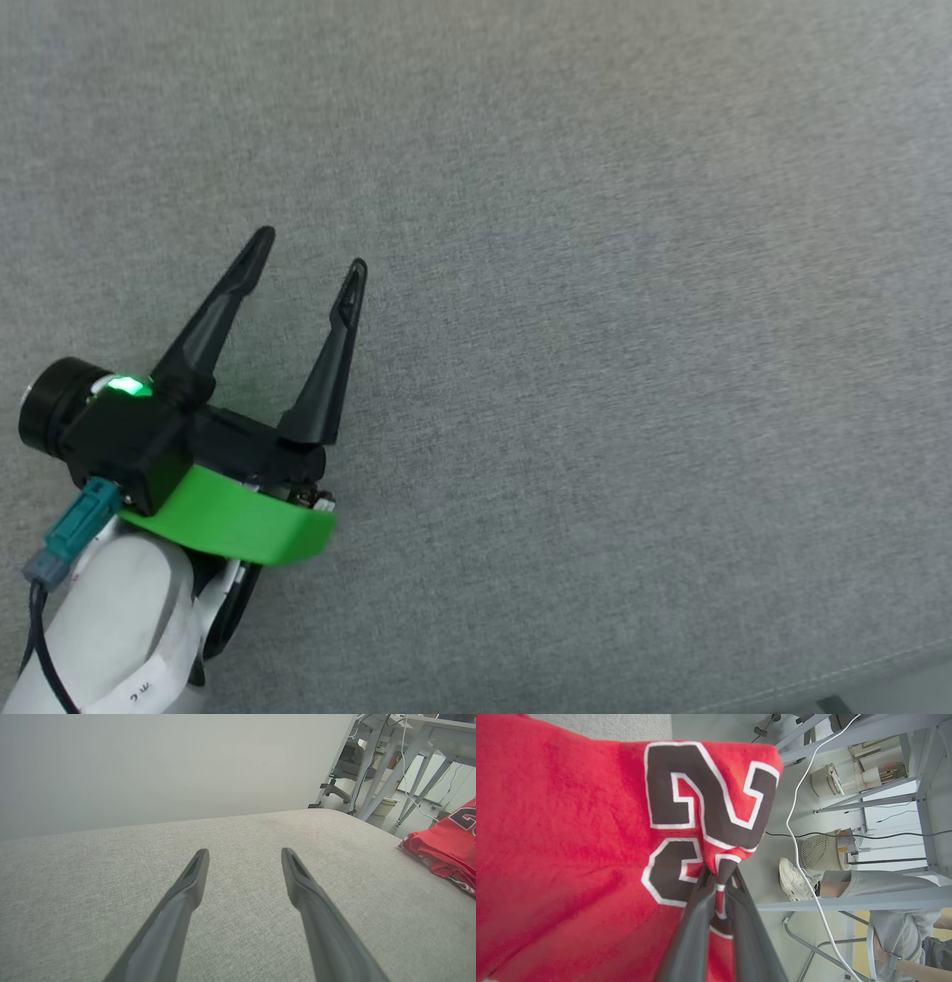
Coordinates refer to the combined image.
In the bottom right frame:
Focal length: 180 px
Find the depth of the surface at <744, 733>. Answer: 1.194 m.
